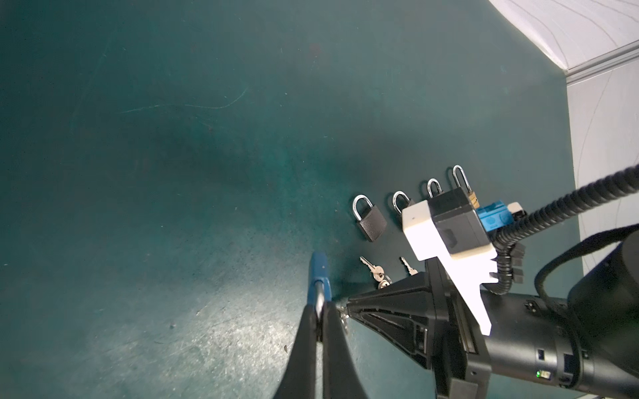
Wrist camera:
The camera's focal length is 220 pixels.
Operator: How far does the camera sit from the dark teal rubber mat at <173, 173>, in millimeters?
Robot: 191 millimeters
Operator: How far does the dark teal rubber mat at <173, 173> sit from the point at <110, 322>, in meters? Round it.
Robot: 0.11 meters
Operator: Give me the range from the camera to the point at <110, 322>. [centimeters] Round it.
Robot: 16 centimeters
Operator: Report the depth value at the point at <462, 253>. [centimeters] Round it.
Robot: 15 centimeters
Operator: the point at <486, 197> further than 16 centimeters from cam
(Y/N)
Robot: Y
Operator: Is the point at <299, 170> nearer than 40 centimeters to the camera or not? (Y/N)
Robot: Y
